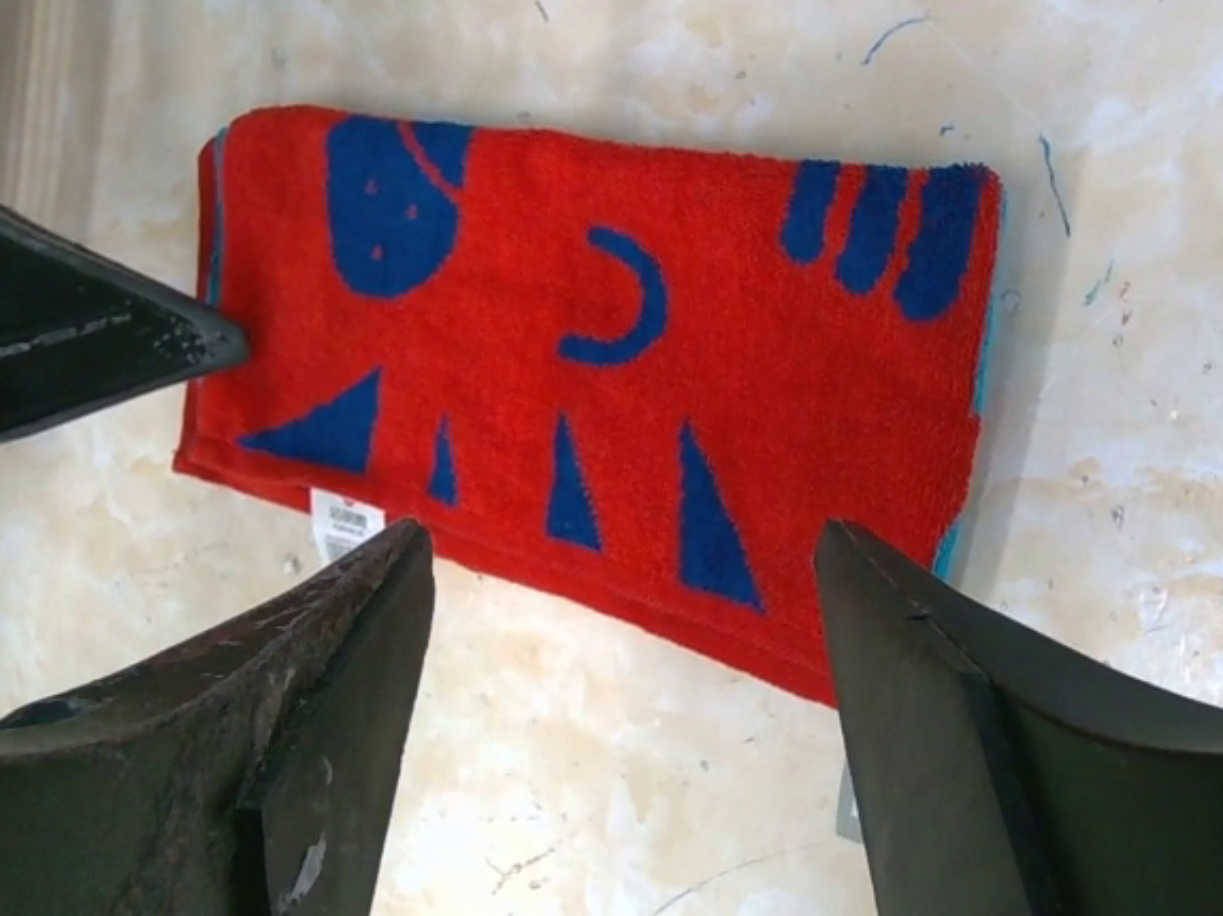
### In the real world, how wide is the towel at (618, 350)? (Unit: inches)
about 5.0 in

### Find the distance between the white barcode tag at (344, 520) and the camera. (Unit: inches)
about 11.8 in

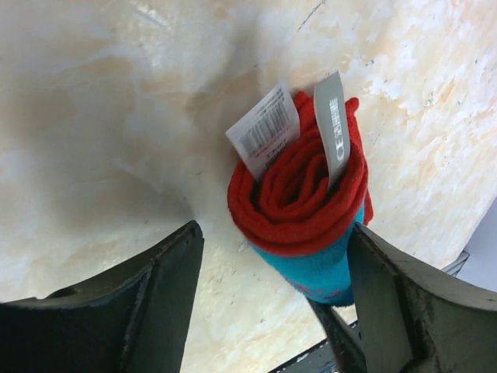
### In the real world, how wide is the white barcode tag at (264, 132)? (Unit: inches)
about 1.3 in

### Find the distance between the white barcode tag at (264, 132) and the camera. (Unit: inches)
about 5.7 in

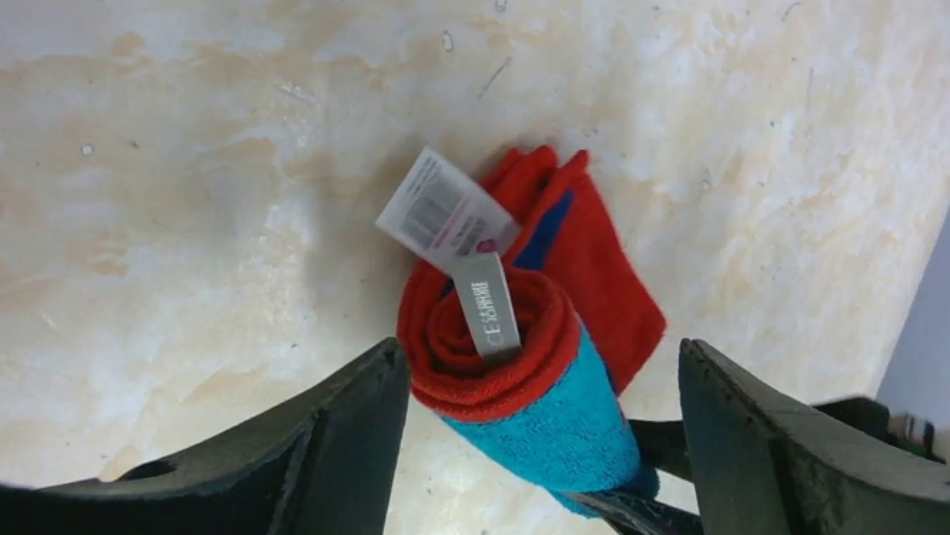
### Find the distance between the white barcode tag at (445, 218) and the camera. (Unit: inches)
about 8.1 in

